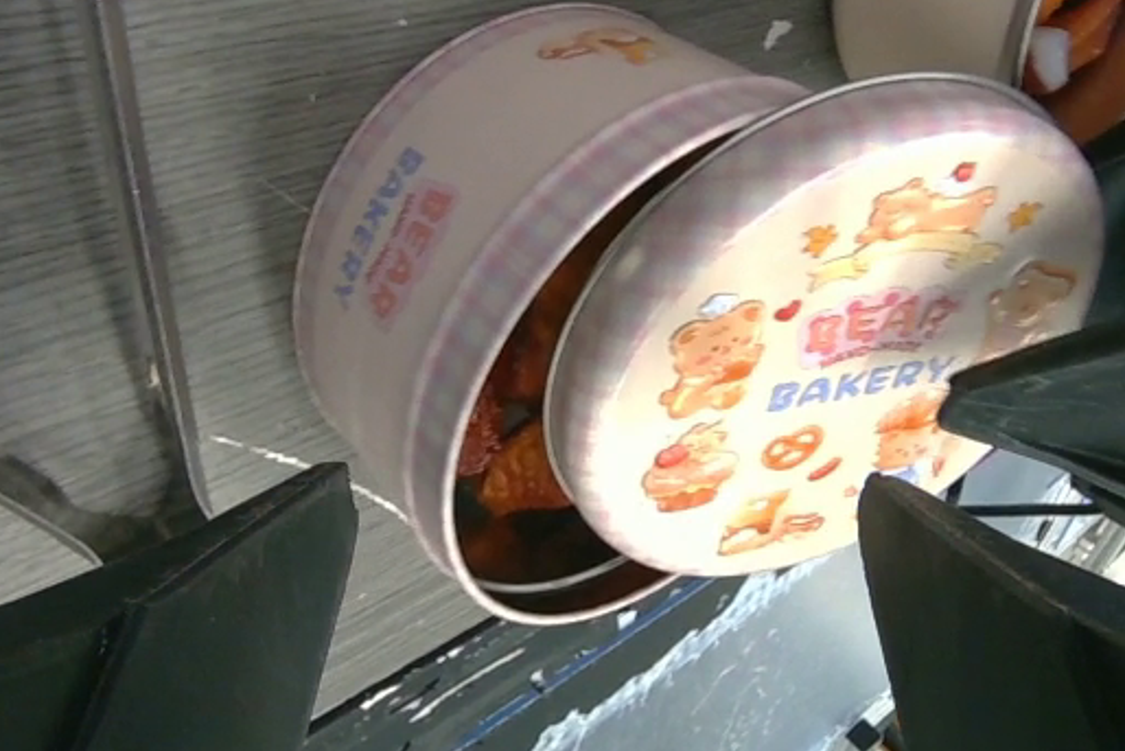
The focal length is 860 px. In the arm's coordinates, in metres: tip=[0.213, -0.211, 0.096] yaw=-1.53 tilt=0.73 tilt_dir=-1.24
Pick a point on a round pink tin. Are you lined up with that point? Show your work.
Round pink tin: pixel (388, 274)
Where the gripper would land if it went straight down: (371, 279)
Offset right in the picture: about -0.011 m
Offset up in the picture: about 0.022 m
Picture right, in the arm's axes = (cos(yaw), sin(yaw)) = (cos(-1.53), sin(-1.53)) = (0.041, -0.999)
Picture up, in the arm's axes = (-sin(yaw), cos(yaw)) = (0.999, 0.041)
Move = offset right * picture right + offset up * picture up = -0.011 * (0.041, -0.999) + 0.022 * (0.999, 0.041) = (0.022, 0.012) m
Goal = tip + move = (0.213, -0.211) + (0.022, 0.012) = (0.235, -0.199) m
Distance to move = sqrt(0.022^2 + 0.012^2) = 0.025 m
Lined up (within 0.02 m)? 0.025 >= 0.02, so no
